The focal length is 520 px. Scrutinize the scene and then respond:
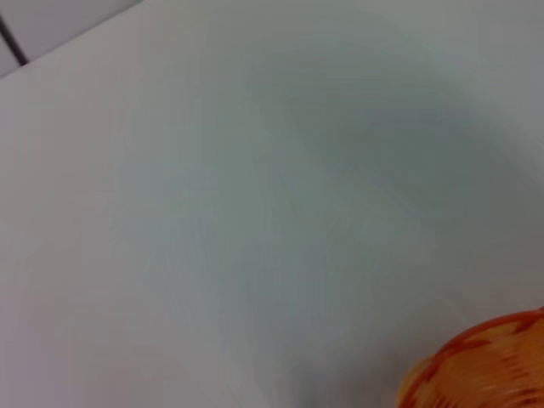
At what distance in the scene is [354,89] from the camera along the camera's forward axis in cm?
28.4

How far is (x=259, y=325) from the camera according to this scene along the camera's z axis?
0.736 ft

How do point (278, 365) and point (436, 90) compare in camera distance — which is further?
point (436, 90)

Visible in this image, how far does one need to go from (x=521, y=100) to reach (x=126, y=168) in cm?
21.1

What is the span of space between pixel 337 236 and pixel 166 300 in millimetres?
83

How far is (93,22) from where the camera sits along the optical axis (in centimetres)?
30.6

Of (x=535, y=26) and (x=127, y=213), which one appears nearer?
(x=127, y=213)

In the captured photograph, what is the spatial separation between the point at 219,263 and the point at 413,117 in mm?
129

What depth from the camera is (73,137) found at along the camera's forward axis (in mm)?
271

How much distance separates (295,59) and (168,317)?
159mm

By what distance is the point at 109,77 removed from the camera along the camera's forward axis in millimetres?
289

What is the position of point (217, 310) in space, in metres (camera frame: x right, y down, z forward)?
(-0.022, 0.046, 0.228)

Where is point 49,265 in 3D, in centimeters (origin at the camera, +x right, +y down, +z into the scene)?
(-9.9, 2.7, 23.8)

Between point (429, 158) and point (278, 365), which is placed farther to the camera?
point (429, 158)

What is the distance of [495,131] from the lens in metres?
0.271

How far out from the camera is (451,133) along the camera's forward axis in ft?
0.886

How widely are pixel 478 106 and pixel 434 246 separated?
0.088 meters

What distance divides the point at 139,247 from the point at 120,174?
4.2cm

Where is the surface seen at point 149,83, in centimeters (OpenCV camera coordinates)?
(-6.5, -6.8, 28.7)

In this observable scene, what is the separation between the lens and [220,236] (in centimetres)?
24.4

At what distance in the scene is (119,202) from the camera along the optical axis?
25.3 centimetres
